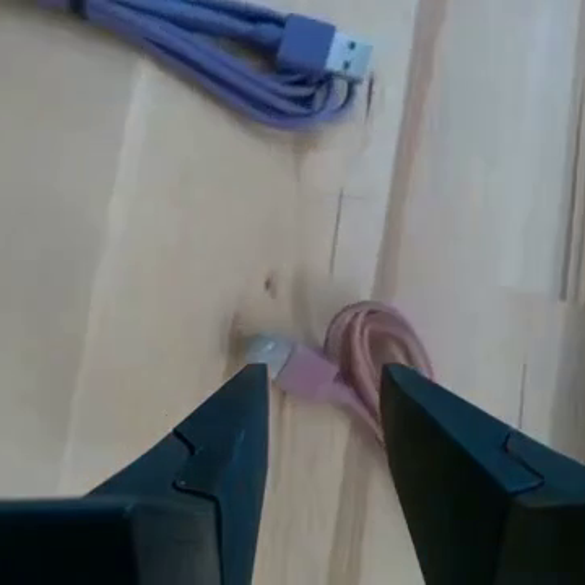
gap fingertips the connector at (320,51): 10 centimeters
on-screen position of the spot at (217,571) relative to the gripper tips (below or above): below
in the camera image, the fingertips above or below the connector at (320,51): below
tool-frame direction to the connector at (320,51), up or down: up
